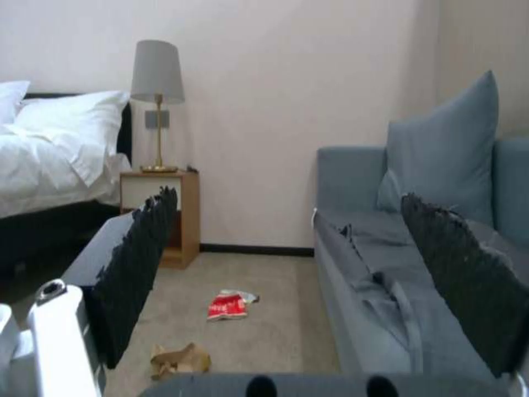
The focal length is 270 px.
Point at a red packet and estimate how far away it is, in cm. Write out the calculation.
Position in the image: (226, 306)
Edges: (208, 308), (245, 305)
Apparent size = sqrt((245 - 208)^2 + (308 - 305)^2) = 37 px
Real size: about 16.2 cm
Depth = focal length * real size / apparent size = 270 * 16.2 / 37 = 118.2 cm
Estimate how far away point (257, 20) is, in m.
1.817
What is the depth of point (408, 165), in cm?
138.9
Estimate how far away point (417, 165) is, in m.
1.319
